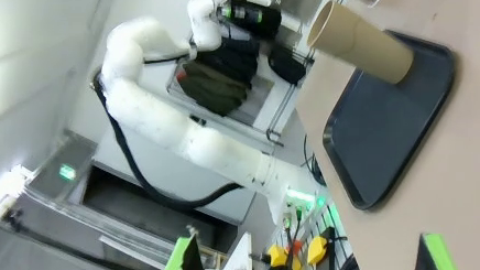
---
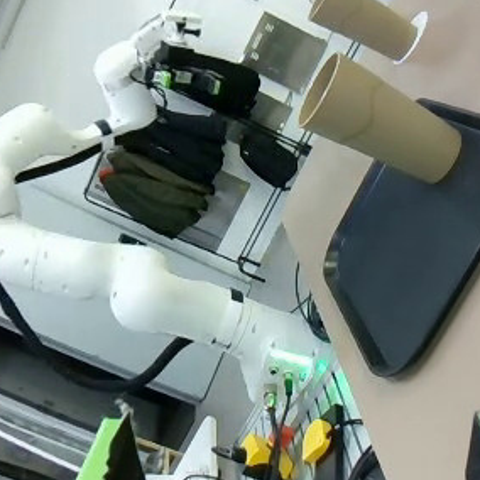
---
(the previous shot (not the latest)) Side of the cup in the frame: right.
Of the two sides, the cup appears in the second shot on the right.
